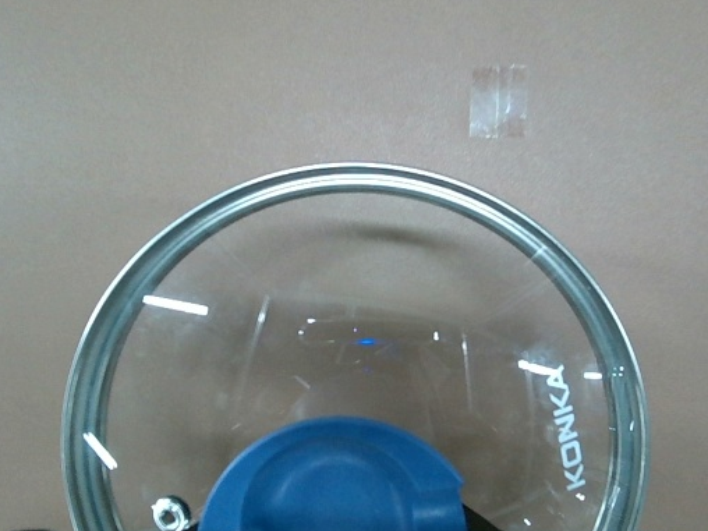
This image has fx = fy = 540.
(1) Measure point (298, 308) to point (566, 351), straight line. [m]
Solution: Estimated: 0.119 m.
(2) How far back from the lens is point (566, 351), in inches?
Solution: It's about 9.1 in away.
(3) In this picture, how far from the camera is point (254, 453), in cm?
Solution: It's roughly 11.7 cm from the lens.
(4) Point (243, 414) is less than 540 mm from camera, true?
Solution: yes
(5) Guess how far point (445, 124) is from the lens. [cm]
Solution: 22.9 cm.
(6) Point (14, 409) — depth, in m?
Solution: About 0.257 m from the camera.
